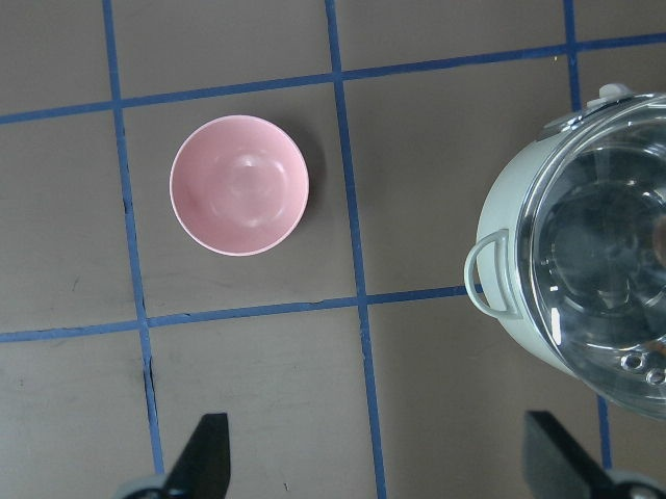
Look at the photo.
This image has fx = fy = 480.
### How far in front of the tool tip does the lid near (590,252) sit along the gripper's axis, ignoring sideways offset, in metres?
Roughly 0.293 metres.

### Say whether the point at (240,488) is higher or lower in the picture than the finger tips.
Lower.

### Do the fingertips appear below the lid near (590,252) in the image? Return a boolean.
True.

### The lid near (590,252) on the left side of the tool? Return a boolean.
false

